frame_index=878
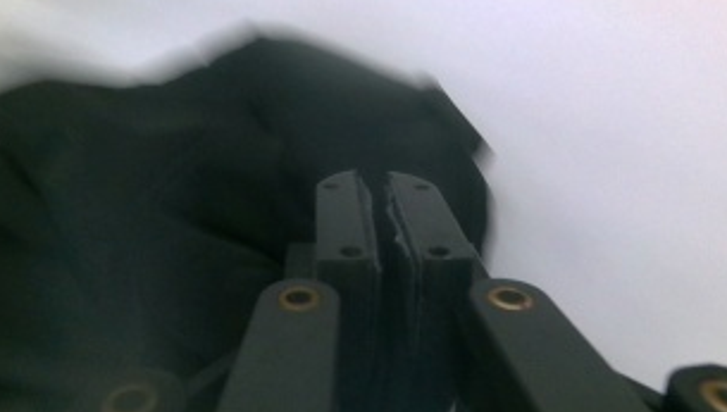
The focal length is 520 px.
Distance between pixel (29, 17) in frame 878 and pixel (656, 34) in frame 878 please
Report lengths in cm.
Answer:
37.1 centimeters
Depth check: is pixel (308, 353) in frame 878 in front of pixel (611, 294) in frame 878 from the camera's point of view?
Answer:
Yes
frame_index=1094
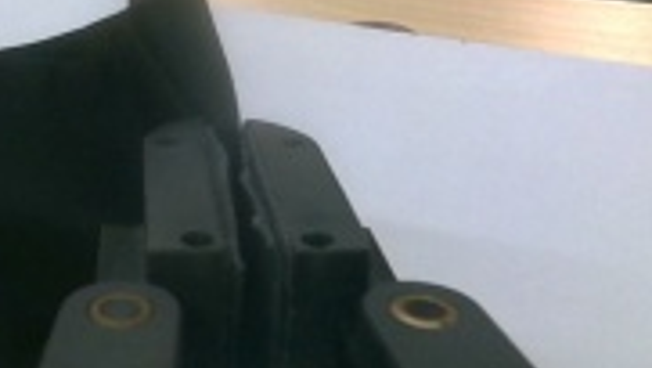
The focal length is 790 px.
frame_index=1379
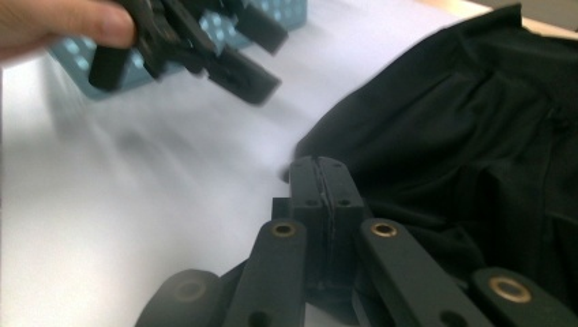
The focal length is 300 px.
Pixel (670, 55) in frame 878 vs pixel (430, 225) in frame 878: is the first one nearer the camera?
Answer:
No
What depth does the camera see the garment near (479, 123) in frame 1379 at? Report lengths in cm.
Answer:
22.3 centimeters
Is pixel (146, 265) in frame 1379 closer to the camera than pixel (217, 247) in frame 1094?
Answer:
No
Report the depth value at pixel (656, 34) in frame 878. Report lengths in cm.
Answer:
28.8 centimeters
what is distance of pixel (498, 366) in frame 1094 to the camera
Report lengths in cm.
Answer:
6.7 centimeters
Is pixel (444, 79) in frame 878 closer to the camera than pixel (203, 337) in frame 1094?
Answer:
No
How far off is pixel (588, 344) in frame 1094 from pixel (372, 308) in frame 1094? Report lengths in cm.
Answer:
19.7 centimeters
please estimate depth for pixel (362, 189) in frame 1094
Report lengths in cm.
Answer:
30.5 centimeters
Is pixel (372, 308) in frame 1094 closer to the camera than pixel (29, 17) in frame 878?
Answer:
Yes
